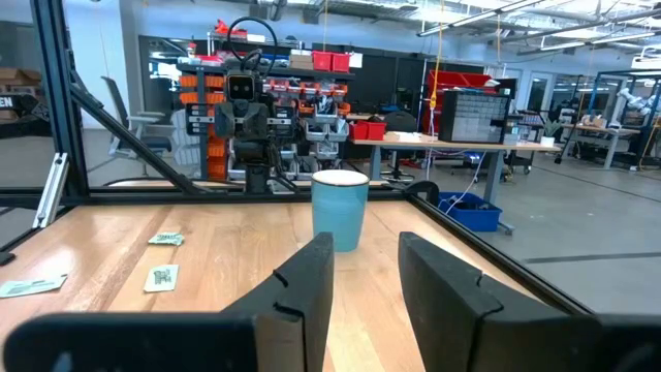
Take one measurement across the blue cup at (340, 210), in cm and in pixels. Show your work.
Physical size ~ 7.9 cm
Edges: (313, 210), (364, 210)
Size in pixels = 364 - 313 = 51 px
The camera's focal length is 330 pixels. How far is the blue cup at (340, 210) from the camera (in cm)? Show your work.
Depth = focal length * physical size / size in pixels = 330 * 7.9 / 51 = 51.1 cm
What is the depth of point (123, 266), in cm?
45.9
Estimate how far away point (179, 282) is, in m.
0.429
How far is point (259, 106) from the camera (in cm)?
56.6
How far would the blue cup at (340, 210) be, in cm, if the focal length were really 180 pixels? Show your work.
Depth = focal length * physical size / size in pixels = 180 * 7.9 / 51 = 27.9 cm
